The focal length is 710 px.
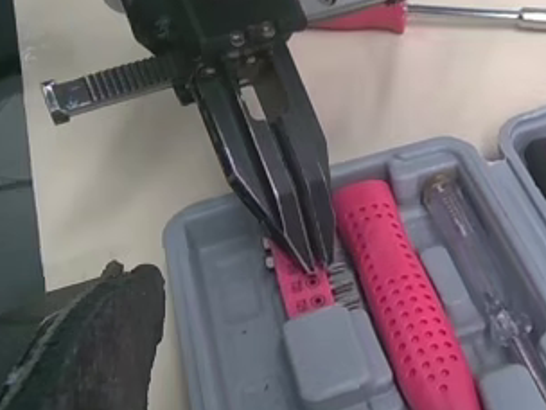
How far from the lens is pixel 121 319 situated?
0.280ft

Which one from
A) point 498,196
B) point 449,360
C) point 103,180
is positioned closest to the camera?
point 449,360

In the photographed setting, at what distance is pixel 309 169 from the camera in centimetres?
22.9

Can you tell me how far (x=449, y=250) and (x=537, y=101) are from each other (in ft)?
0.318

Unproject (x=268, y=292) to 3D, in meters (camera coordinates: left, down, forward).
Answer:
(0.001, 0.030, 0.247)

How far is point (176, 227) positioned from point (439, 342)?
0.332ft

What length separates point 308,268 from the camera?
23.4 centimetres

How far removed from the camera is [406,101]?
1.009ft

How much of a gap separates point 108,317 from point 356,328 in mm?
146

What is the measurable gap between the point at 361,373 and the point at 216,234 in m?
0.081

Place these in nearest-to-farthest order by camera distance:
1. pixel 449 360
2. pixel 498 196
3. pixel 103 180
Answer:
pixel 449 360, pixel 498 196, pixel 103 180

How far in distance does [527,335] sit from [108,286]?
6.34 inches

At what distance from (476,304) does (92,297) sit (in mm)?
167

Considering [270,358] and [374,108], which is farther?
[374,108]

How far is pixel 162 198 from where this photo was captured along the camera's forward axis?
29.4 cm

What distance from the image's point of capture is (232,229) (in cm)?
26.2

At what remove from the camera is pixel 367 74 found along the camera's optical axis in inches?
12.71

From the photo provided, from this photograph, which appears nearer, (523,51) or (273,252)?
(273,252)

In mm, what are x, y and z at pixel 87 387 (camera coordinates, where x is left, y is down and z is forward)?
(19, 19, 74)

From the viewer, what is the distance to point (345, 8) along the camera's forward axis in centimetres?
26.8

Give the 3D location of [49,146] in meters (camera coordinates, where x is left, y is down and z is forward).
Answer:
(0.098, -0.025, 0.327)

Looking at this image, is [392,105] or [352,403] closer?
[352,403]

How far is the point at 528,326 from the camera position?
211 millimetres
